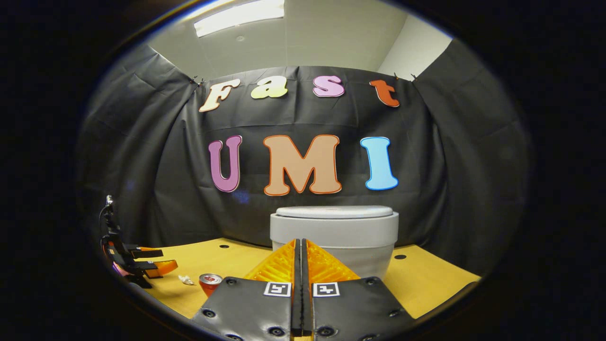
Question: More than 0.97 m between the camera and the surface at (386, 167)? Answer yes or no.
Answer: no

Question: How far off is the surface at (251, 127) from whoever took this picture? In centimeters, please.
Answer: 71.0 cm

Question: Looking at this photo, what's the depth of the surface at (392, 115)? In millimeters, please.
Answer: 705 mm

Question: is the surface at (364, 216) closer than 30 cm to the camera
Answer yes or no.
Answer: yes

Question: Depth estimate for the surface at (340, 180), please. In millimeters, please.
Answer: 682 mm

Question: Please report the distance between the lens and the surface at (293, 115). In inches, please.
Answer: 27.8 in

